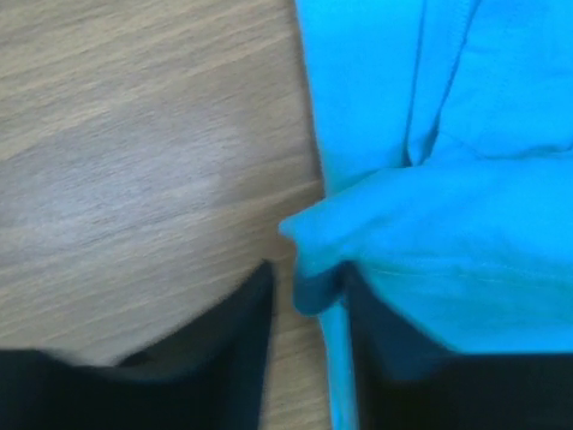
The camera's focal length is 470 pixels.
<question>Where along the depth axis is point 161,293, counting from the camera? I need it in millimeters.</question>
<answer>184mm</answer>
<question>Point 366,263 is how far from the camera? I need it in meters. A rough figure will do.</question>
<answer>0.15m</answer>
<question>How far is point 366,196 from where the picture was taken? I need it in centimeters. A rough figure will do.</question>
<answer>14cm</answer>
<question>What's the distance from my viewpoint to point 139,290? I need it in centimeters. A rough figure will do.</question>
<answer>18cm</answer>
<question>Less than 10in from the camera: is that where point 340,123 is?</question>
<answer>Yep</answer>
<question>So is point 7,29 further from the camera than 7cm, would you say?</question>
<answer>Yep</answer>
